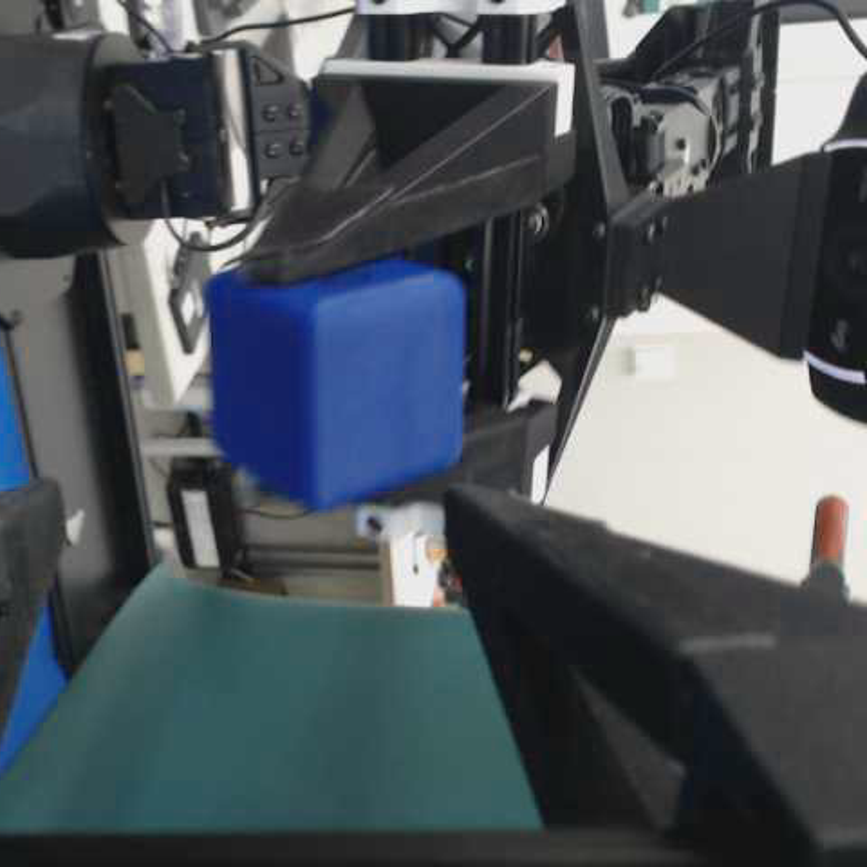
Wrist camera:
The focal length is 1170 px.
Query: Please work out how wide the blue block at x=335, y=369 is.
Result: 50 mm
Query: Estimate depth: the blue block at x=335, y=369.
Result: 219 mm
